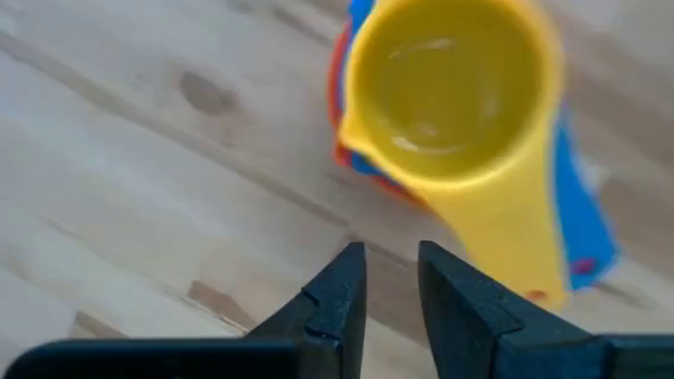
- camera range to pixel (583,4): 173 mm
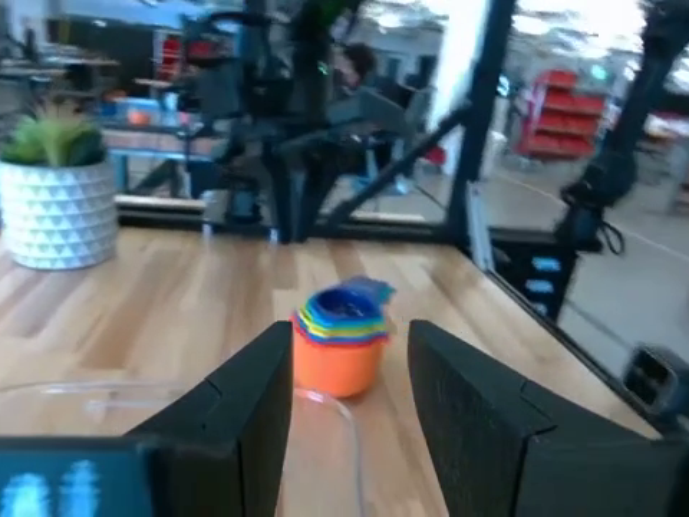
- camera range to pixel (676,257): 3842 mm
